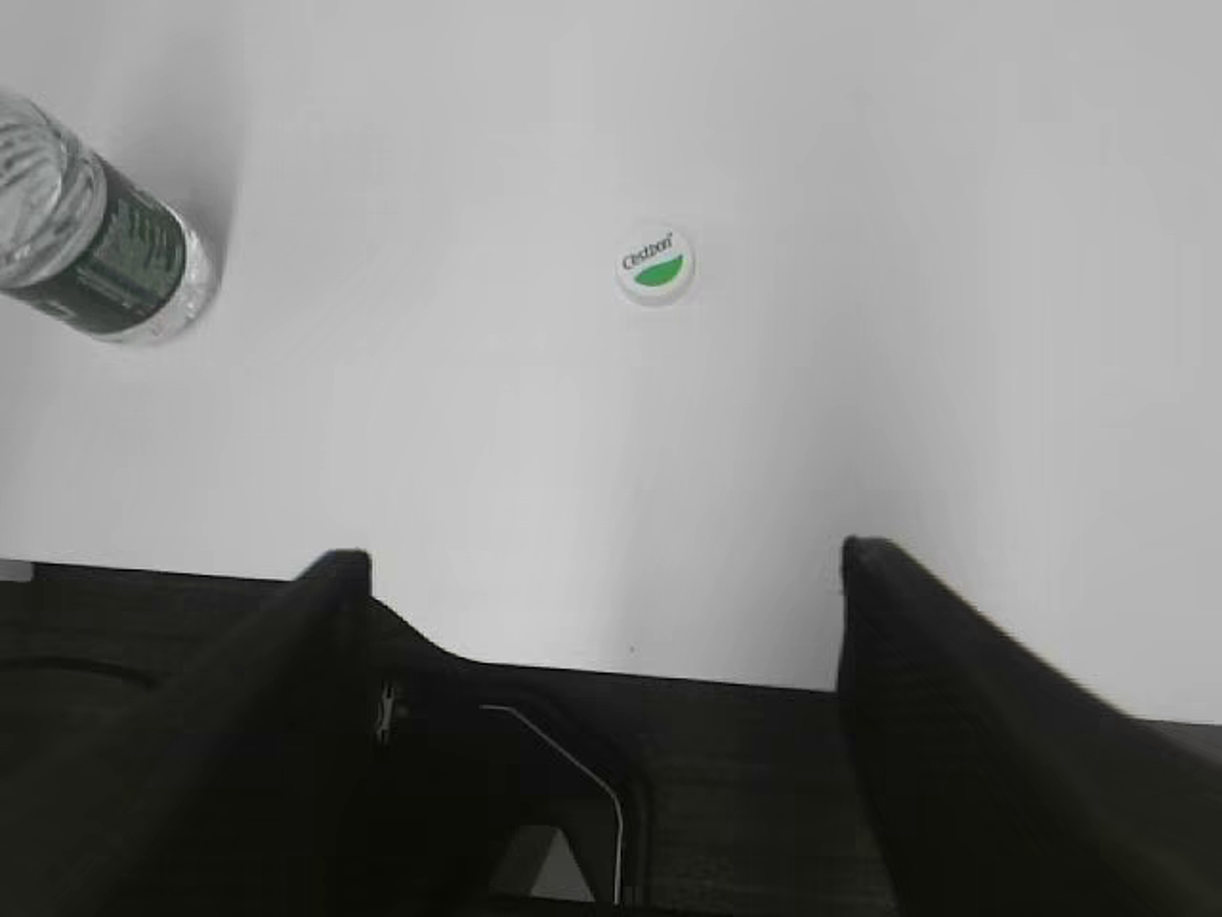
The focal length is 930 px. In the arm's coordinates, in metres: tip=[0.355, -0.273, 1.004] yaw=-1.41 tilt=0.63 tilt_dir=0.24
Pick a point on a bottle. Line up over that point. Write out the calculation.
Bottle: at (96, 253)
Going straight down, the gripper lands at: (630, 617)
Offset right in the picture ≈ -0.173 m
Offset up in the picture ≈ 0.120 m
Picture right, in the arm's axes = (cos(yaw), sin(yaw)) = (cos(-1.41), sin(-1.41)) = (0.160, -0.987)
Picture up, in the arm's axes = (-sin(yaw), cos(yaw)) = (0.987, 0.160)
Move = offset right · picture right + offset up · picture up = -0.173 · (0.160, -0.987) + 0.120 · (0.987, 0.160) = (0.091, 0.190) m
Target = tip + move = (0.355, -0.273) + (0.091, 0.190) = (0.446, -0.083) m
Distance to move = √(0.091² + 0.190²) = 0.211 m
Lined up before moving (within 0.02 m)? 0.211 ≥ 0.02, so no
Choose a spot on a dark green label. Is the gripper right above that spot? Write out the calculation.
Dark green label: at (125, 276)
Going straight down, the gripper lands at: (630, 617)
Offset right in the picture ≈ -0.173 m
Offset up in the picture ≈ 0.119 m
Picture right, in the arm's axes = (cos(yaw), sin(yaw)) = (cos(-1.41), sin(-1.41)) = (0.160, -0.987)
Picture up, in the arm's axes = (-sin(yaw), cos(yaw)) = (0.987, 0.160)
Move = offset right · picture right + offset up · picture up = -0.173 · (0.160, -0.987) + 0.119 · (0.987, 0.160) = (0.090, 0.190) m
Target = tip + move = (0.355, -0.273) + (0.090, 0.190) = (0.445, -0.083) m
Distance to move = √(0.090² + 0.190²) = 0.210 m
Lined up (within 0.02 m)? 0.210 ≥ 0.02, so no
